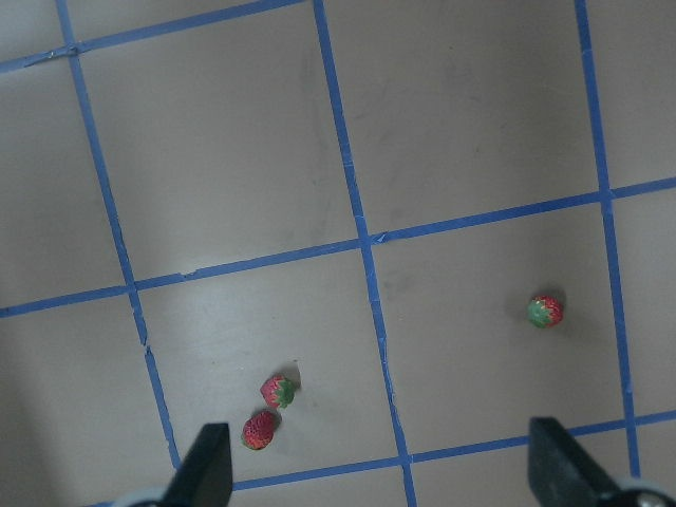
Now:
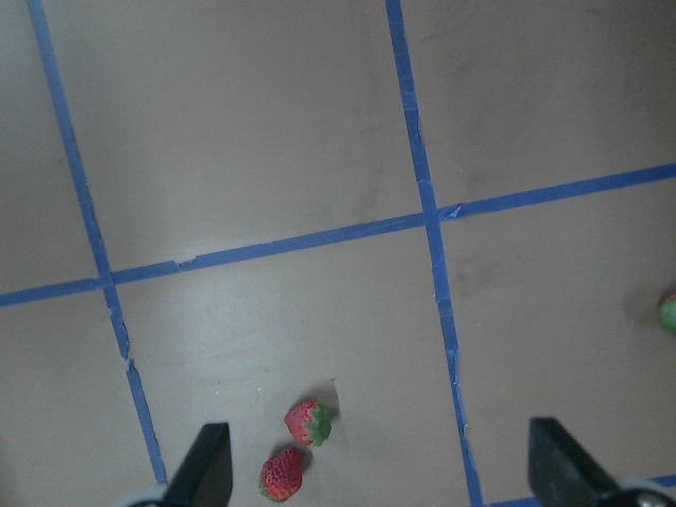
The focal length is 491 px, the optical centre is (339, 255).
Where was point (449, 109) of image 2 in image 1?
[375, 166]
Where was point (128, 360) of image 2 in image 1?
[146, 346]
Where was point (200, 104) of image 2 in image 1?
[199, 162]
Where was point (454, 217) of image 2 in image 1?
[381, 241]
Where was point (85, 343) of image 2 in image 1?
[114, 334]
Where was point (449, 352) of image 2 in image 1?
[380, 339]
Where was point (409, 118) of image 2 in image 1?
[347, 172]
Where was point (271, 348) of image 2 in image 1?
[251, 336]
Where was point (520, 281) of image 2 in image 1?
[429, 287]
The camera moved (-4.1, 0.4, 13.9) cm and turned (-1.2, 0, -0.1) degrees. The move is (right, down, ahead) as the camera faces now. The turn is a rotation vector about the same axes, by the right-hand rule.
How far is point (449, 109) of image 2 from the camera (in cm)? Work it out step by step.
Match in image 1: (375, 166)
Lens distortion: small
With the camera's turn undone = (375, 166) rotated by (1.2, 0, 0.1) degrees = (375, 155)
Parallax in x = 375 - 449 = -74 px
Pixels from centre = 375 - 339 = 36 px
Depth = (focal length * move right - pixels from centre * move ahead) / parallax = (491 * (-4.1) - 36 * 13.9) / (-74) = (-2013.1 - 500.4) / (-74) = -2513.5 / (-74) = 34.0 cm
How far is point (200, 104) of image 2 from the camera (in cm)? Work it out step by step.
Match in image 1: (199, 162)
Lens distortion: small
With the camera's turn undone = (199, 162) rotated by (1.2, 0, 0.1) degrees = (199, 151)
Parallax in y = 151 - 104 = 47 px
Pixels from centre = 151 - 255 = -104 px
Depth = (focal length * move down - pixels from centre * move ahead) / parallax = (491 * 0.4 - (-104) * 13.9) / 47 = (196.4 - (-1445.6)) / 47 = 1642 / 47 = 34.9 cm
